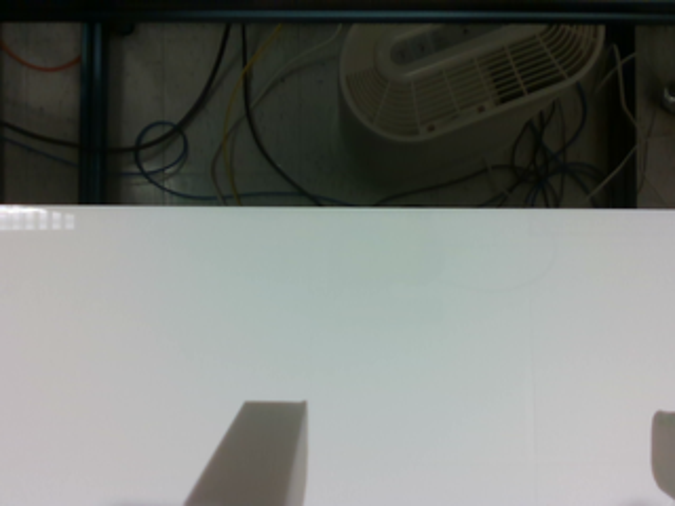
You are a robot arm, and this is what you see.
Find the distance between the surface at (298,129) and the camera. About 1.41 m.
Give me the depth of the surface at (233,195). About 1.41 m.
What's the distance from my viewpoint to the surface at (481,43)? About 0.99 m.
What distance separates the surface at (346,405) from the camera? About 0.44 m.
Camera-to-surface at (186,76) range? About 1.42 m.
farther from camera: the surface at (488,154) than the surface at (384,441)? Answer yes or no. Yes.
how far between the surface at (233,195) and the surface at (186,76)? About 0.28 m.
